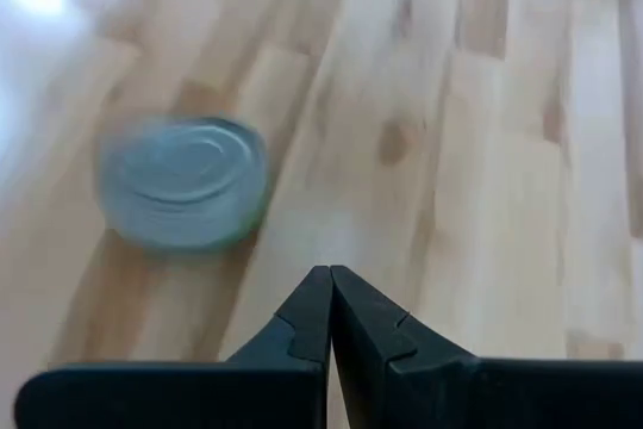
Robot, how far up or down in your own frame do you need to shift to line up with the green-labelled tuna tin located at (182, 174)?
In the end effector frame, the vertical misalignment between the approach axis and the green-labelled tuna tin is 0.3 cm up.
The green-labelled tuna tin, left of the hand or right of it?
In this image, the green-labelled tuna tin sits on the gripper's left.
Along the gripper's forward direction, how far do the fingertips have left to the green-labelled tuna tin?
Along the tool axis, the green-labelled tuna tin sits beyond the tool tip by 11.9 cm.
